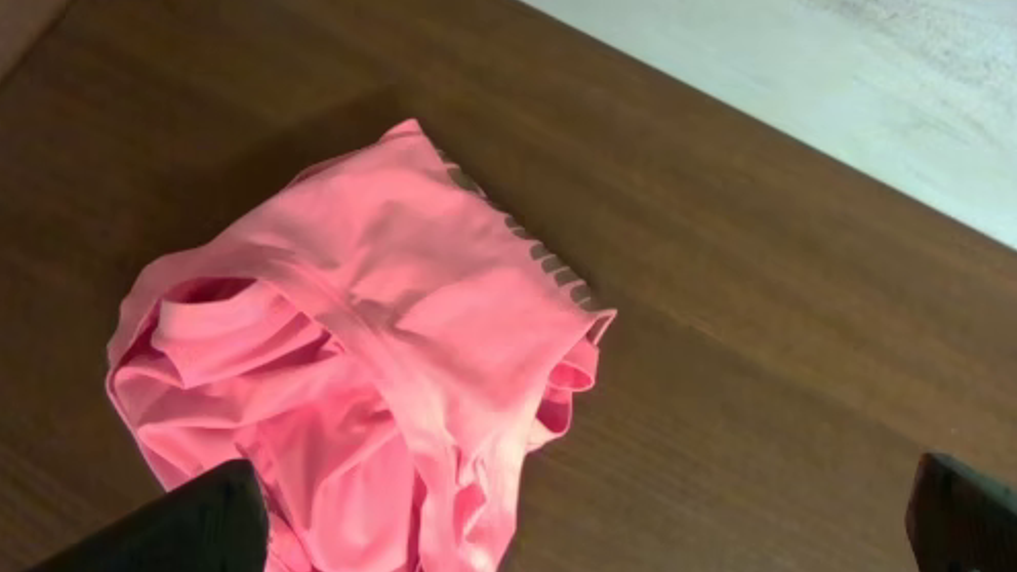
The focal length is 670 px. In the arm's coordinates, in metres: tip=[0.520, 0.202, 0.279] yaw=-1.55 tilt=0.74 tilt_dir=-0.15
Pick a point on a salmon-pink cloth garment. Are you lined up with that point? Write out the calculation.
Salmon-pink cloth garment: pixel (351, 347)
Where the gripper would land if lowered straight down: (511, 455)
Offset right in the picture ≈ -0.077 m
Offset up in the picture ≈ 0.048 m
Picture right, in the arm's axes = (cos(yaw), sin(yaw)) = (cos(-1.55), sin(-1.55)) = (0.021, -1.000)
Picture up, in the arm's axes = (-sin(yaw), cos(yaw)) = (1.000, 0.021)
Move = offset right × picture right + offset up × picture up = -0.077 × (0.021, -1.000) + 0.048 × (1.000, 0.021) = (0.046, 0.078) m
New position = tip + move = (0.520, 0.202) + (0.046, 0.078) = (0.566, 0.280) m
Distance to move = √(0.046² + 0.078²) = 0.091 m
Lined up (within 0.02 m)? 0.091 ≥ 0.02, so no
